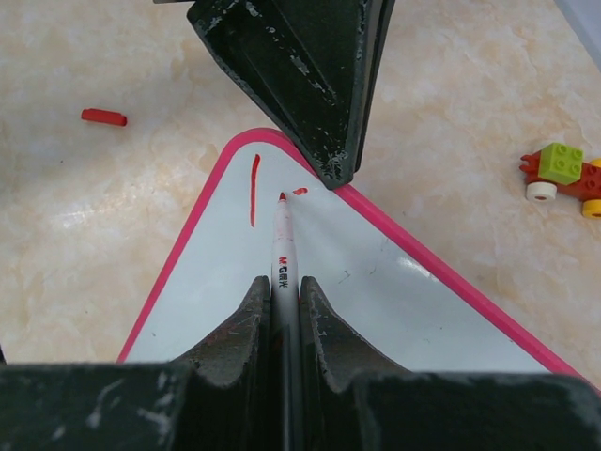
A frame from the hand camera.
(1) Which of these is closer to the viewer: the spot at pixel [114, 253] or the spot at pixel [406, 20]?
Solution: spot at pixel [114, 253]
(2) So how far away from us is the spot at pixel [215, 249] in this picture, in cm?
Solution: 22.7
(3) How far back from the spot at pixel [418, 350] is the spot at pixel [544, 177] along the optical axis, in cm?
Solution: 20.8
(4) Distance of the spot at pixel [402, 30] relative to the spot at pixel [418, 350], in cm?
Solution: 39.8
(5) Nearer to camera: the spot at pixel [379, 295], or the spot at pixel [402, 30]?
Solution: spot at pixel [379, 295]
